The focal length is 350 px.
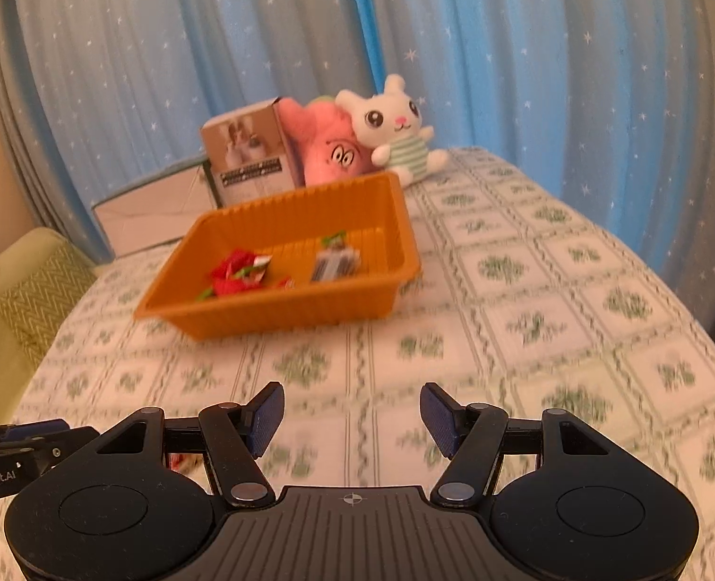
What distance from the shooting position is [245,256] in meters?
0.409

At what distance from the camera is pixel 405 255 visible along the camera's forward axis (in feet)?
0.922

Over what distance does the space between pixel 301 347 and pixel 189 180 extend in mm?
409

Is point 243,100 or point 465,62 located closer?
point 465,62

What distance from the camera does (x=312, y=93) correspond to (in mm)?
729

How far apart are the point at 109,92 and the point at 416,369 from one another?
1189 millimetres

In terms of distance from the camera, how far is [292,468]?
216 millimetres

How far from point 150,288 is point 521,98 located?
79.9cm

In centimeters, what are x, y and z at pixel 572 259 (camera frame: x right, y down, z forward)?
(23.2, -3.5, 33.1)

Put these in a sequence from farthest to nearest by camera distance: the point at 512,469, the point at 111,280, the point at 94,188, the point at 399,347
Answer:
the point at 94,188, the point at 111,280, the point at 399,347, the point at 512,469

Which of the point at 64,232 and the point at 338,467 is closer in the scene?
the point at 338,467

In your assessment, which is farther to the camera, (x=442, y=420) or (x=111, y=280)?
(x=111, y=280)

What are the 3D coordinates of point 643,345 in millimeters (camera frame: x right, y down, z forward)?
(239, 42, 222)

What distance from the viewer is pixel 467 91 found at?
0.649m

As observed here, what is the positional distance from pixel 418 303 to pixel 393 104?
0.352 meters

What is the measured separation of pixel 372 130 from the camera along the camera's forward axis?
50.7 centimetres

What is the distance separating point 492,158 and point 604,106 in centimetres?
33.3

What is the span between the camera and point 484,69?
0.635 metres

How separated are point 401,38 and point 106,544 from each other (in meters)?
0.789

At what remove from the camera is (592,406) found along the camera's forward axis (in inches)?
7.80

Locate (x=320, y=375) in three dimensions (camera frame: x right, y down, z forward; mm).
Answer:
(-30, 69, 280)

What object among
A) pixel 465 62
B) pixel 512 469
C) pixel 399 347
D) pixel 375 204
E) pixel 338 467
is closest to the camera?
pixel 512 469

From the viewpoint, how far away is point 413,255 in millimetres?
278
